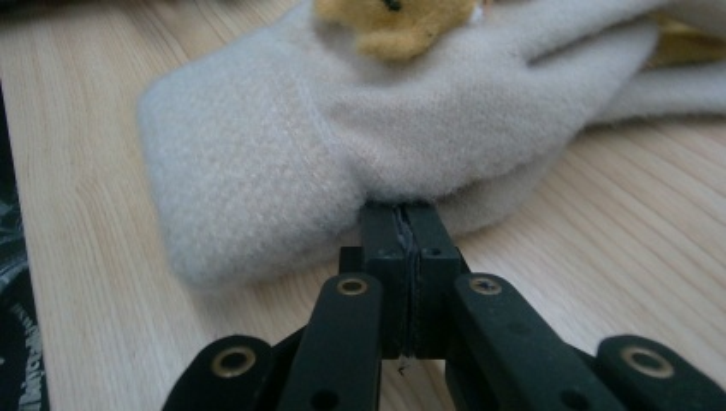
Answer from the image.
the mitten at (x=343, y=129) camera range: 8.8 cm
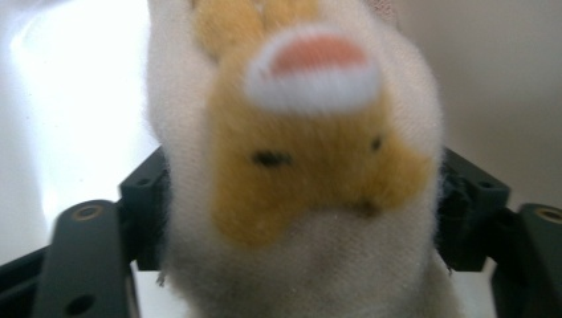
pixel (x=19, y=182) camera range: 12.9 cm
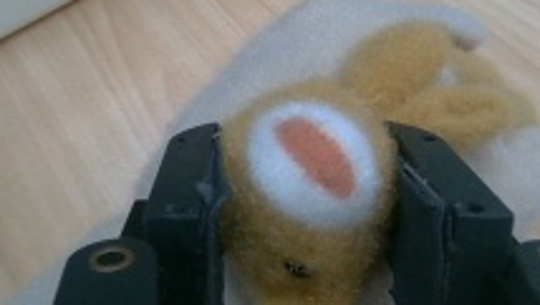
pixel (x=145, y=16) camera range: 28.6 cm
